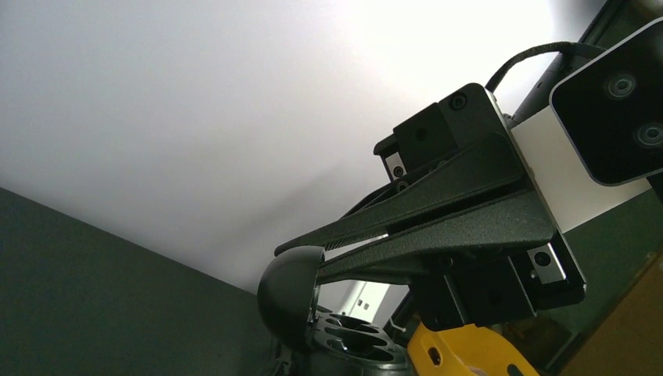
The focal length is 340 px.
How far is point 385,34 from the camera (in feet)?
2.11

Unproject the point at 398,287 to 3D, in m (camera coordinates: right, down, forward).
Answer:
(0.153, 0.232, 0.814)

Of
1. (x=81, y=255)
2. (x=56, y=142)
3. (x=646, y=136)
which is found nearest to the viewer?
(x=646, y=136)

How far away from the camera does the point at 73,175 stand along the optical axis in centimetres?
65.5

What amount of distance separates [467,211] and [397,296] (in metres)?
0.76

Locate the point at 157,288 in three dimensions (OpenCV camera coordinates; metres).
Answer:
(-0.312, 0.172, 0.596)

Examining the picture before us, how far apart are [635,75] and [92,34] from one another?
0.76 metres

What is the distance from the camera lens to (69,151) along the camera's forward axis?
0.64m

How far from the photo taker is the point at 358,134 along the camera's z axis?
698mm

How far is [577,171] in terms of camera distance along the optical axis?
130 millimetres

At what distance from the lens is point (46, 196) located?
2.160 ft

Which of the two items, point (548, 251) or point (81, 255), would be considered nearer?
point (548, 251)

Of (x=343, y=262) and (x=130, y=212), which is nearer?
(x=343, y=262)

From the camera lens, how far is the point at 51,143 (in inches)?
25.08

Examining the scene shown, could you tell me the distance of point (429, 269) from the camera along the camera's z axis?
0.479 ft

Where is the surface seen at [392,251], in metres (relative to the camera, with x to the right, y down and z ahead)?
(0.019, 0.020, 0.111)

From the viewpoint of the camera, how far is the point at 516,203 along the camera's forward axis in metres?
0.12

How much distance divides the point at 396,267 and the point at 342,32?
1.973 ft

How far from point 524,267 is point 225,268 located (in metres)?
0.69

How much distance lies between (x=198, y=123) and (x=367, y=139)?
1.105 ft

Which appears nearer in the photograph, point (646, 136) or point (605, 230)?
point (646, 136)

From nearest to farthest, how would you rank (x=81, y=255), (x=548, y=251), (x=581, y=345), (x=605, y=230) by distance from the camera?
(x=548, y=251)
(x=81, y=255)
(x=605, y=230)
(x=581, y=345)

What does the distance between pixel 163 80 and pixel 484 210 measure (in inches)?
26.25
